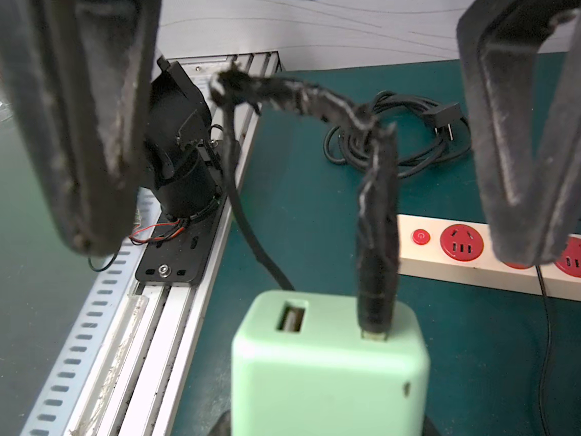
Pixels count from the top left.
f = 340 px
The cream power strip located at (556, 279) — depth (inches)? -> 10.8 in
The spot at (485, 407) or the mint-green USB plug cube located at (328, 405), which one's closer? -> The mint-green USB plug cube located at (328, 405)
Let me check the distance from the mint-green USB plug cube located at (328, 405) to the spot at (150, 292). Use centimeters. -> 33.4 cm
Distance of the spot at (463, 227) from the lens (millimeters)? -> 315 mm
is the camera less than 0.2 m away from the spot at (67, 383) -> No
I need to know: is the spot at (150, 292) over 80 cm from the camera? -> No
